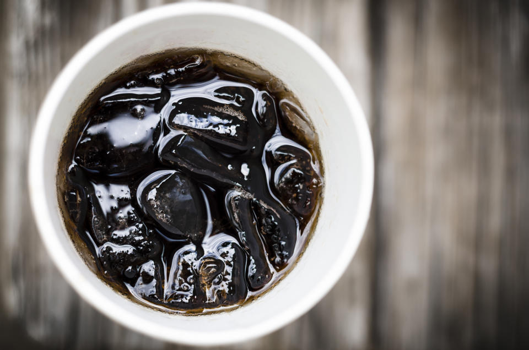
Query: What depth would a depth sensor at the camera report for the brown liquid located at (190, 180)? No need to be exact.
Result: Roughly 14 centimetres.
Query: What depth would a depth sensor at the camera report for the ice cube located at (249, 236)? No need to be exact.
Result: Roughly 14 centimetres.
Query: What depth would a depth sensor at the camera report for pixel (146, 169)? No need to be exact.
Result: Roughly 14 centimetres.
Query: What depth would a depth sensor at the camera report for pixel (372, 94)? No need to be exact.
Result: Roughly 17 centimetres.
